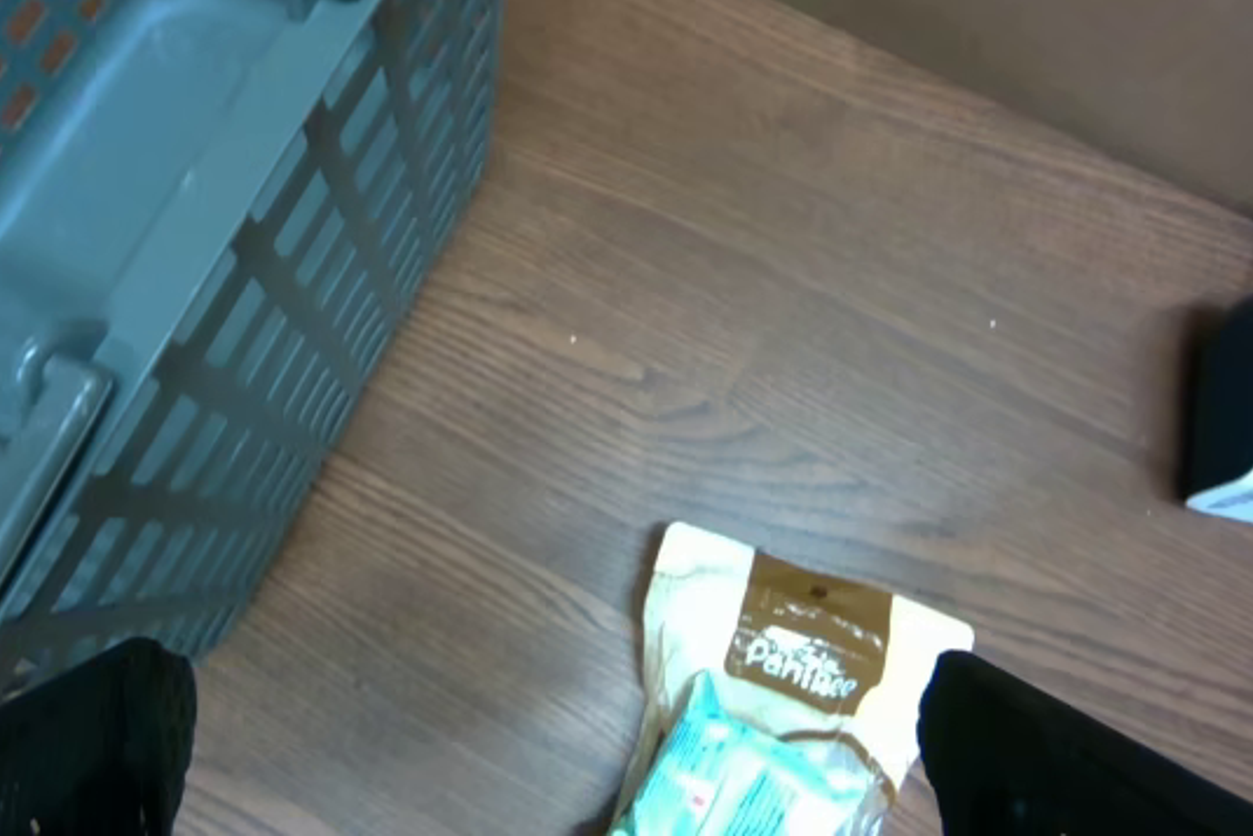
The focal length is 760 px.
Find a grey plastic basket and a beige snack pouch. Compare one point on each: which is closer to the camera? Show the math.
Grey plastic basket: pixel (137, 183), depth ≈ 42.7 cm
Beige snack pouch: pixel (792, 652), depth ≈ 35.5 cm
Comparison: 35.5 < 42.7
Closer: beige snack pouch
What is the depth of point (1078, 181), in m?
0.45
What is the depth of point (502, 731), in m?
0.38
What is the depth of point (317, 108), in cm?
20.3
